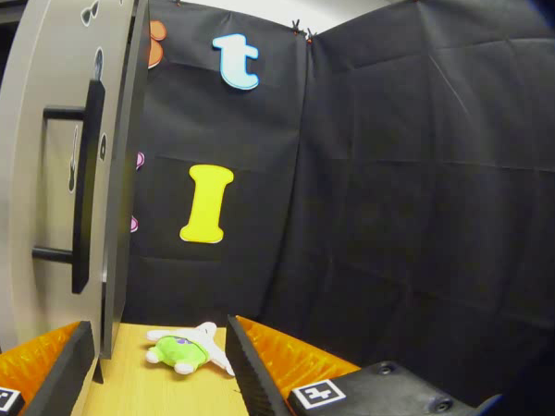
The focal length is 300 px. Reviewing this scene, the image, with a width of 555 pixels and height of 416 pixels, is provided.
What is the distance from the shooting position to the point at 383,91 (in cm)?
81.7

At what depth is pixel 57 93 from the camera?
0.132 metres

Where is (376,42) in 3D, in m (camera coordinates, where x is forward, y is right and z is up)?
(0.810, 0.392, 0.572)

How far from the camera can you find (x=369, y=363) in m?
0.742

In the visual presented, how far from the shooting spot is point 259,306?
1.110m

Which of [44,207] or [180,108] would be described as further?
[180,108]

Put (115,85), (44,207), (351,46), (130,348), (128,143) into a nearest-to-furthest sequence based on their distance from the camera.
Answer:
(44,207), (115,85), (128,143), (130,348), (351,46)

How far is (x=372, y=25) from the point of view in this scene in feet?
2.661

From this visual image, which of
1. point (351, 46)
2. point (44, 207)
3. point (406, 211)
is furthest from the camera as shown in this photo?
point (351, 46)

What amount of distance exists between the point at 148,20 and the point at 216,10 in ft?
2.012

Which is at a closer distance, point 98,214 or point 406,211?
point 98,214

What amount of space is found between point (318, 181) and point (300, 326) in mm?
562

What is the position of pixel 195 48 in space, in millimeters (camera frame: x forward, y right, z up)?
(838, -228, 609)

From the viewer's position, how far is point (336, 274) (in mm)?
911

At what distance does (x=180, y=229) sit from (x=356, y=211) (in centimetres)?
55.3

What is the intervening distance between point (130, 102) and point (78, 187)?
0.331 m

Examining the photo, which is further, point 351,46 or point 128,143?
point 351,46

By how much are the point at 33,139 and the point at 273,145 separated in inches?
37.00

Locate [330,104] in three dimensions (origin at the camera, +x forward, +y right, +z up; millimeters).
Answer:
(979, 211, 394)

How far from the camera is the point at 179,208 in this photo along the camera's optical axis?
0.885 metres

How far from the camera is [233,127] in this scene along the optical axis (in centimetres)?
93.7

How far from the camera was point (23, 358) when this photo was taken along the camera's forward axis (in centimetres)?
7.1

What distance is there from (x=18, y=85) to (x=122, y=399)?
0.632 m
